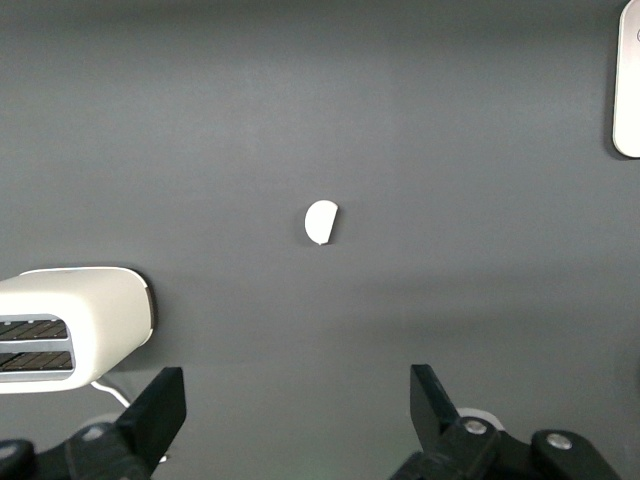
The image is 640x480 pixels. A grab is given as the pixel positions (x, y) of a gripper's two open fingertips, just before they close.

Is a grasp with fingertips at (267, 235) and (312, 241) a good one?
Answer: No

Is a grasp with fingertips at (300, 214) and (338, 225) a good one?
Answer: Yes

